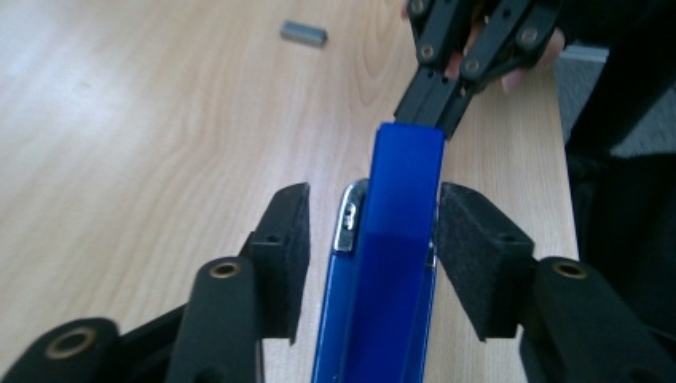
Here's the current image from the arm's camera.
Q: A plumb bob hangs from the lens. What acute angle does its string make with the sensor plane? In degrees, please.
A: 62°.
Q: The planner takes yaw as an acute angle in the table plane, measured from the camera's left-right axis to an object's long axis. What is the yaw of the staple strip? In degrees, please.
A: 21°.
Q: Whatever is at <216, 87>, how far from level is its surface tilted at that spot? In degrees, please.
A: 0°.
